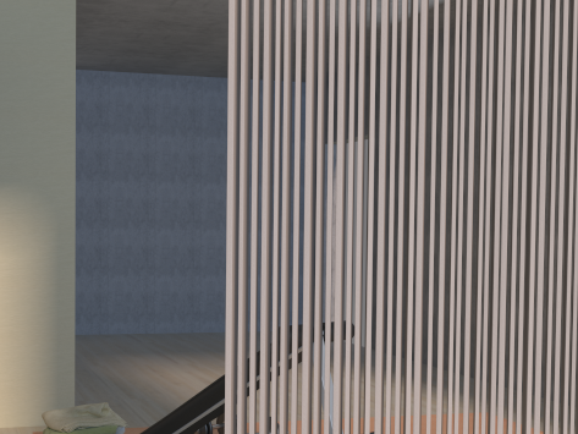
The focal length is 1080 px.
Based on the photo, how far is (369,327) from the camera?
2.89 metres

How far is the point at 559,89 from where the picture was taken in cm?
729

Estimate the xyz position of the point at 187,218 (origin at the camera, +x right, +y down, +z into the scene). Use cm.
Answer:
(-110, 2, 1171)

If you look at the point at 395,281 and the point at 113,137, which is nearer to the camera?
the point at 395,281

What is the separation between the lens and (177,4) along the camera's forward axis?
26.3 feet

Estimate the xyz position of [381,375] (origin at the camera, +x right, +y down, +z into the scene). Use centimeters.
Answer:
(25, 43, 291)

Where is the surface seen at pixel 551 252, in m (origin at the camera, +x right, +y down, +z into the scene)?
(0.74, 0.10, 3.06)

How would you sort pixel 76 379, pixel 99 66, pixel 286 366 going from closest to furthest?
pixel 286 366, pixel 76 379, pixel 99 66

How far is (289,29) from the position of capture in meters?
2.83

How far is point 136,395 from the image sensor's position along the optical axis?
725 cm

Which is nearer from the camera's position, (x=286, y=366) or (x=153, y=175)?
(x=286, y=366)

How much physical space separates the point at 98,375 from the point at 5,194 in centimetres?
254

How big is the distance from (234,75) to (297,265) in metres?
0.52

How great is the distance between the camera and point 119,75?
37.7 feet

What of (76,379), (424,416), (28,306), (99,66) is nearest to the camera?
(28,306)

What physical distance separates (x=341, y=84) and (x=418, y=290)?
589 mm

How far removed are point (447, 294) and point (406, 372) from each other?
19.5 ft

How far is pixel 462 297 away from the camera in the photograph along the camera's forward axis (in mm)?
8539

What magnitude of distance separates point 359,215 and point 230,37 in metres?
0.57

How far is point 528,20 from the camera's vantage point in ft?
9.98

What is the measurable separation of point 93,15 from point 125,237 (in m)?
3.52

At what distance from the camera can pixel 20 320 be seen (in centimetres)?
605

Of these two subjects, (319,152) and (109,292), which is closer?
(319,152)
